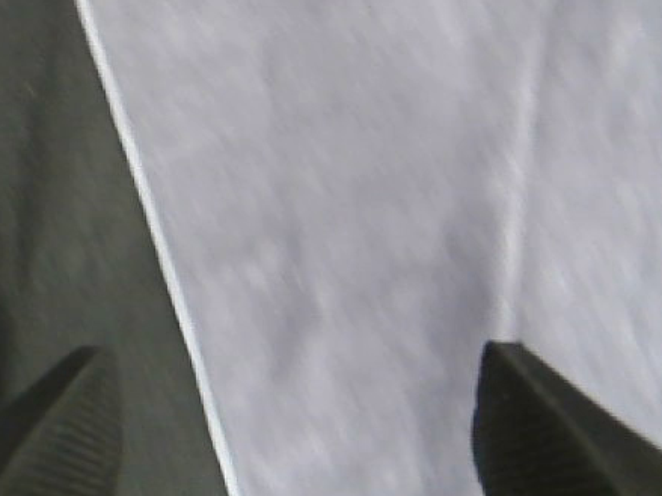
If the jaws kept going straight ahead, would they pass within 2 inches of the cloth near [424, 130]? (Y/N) N
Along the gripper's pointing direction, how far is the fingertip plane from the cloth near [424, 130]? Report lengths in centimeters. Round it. The cloth near [424, 130] is 26 centimeters ahead.
